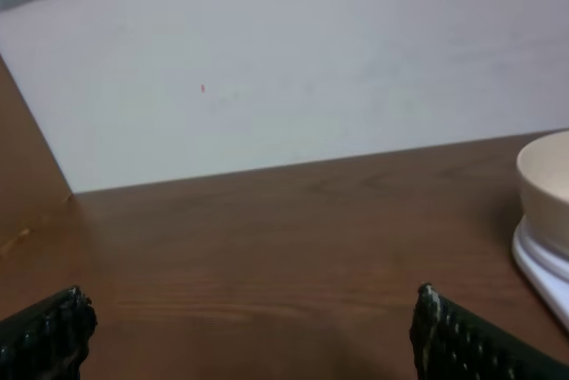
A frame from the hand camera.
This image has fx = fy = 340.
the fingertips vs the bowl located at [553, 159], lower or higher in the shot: Lower.
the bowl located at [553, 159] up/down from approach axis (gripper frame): Down: 4.7 cm.
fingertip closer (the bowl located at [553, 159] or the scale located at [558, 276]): The scale.
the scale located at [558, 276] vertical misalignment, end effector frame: Down: 11.3 cm.
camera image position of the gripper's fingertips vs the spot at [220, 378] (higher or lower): Higher.
